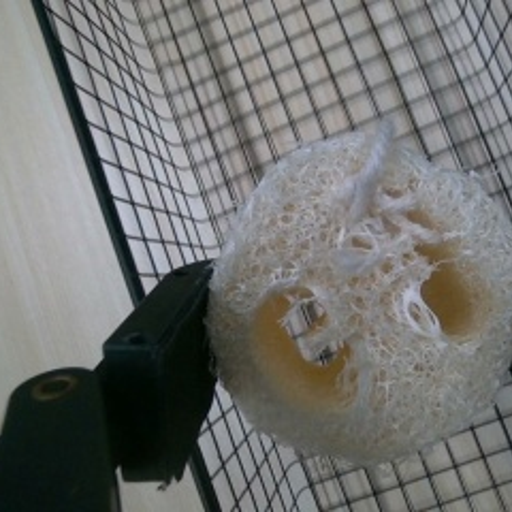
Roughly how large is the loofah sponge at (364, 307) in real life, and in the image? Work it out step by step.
Real size ~ 5.2 cm
Edge pixels: (287, 442), (443, 170)
Size in the image = sqrt((443 - 287)**2 + (442 - 170)**2) = 314 px
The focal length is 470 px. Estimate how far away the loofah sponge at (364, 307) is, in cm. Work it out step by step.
Depth = focal length * real size / size in the image = 470 * 5.2 / 314 = 7.8 cm
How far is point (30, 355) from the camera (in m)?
0.23
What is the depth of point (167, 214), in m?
0.22
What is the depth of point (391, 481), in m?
0.21
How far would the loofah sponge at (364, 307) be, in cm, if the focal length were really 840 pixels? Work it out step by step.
Depth = focal length * real size / size in the image = 840 * 5.2 / 314 = 13.9 cm
